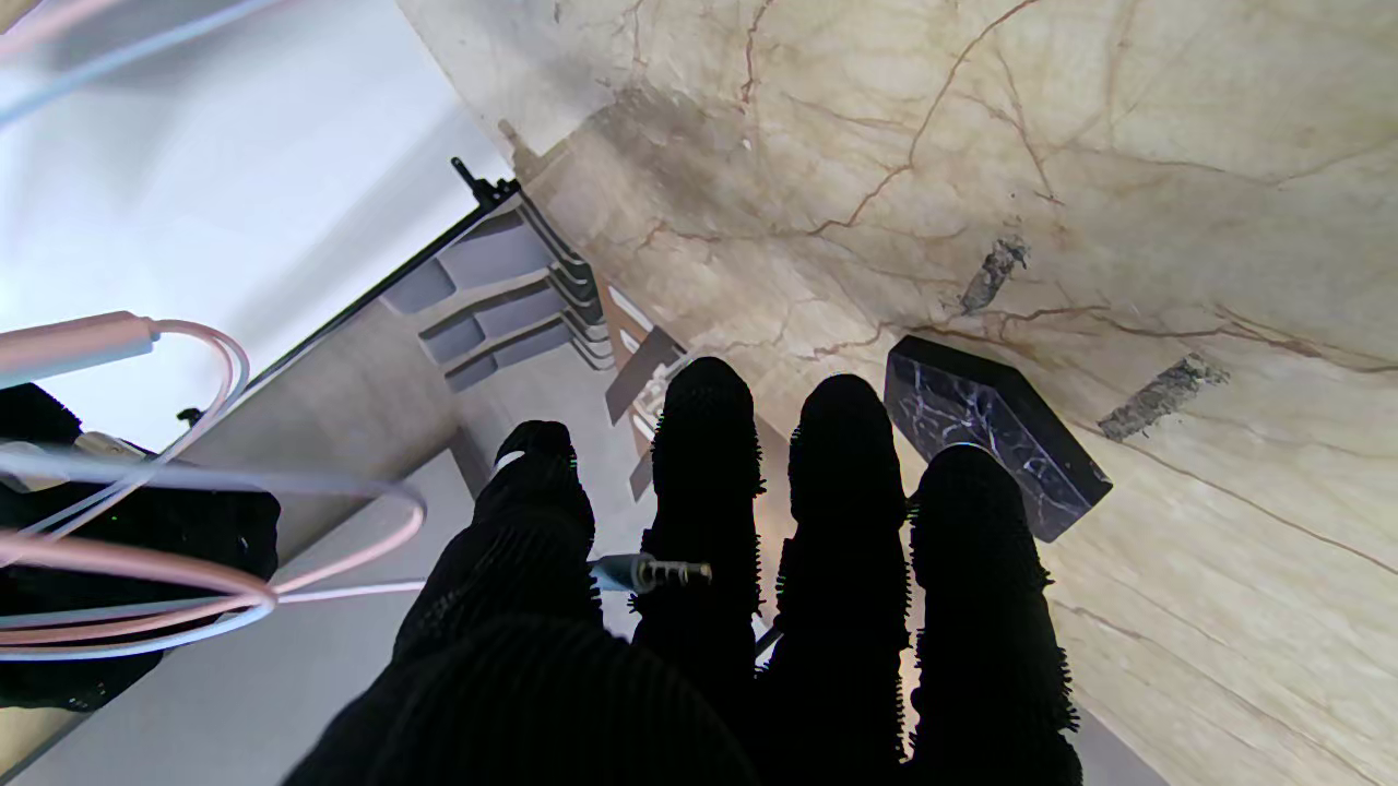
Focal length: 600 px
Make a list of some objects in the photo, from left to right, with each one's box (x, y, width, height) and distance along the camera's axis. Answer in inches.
gray storage bin: [383, 258, 74, 56], 36.1 in
gray storage bin: [419, 311, 67, 53], 36.2 in
gray storage bin: [438, 225, 115, 64], 36.5 in
gray storage bin: [446, 355, 52, 38], 34.4 in
gray storage bin: [475, 282, 89, 56], 36.1 in
gray storage bin: [494, 321, 77, 47], 34.0 in
black marble box: [884, 336, 228, 205], 8.7 in

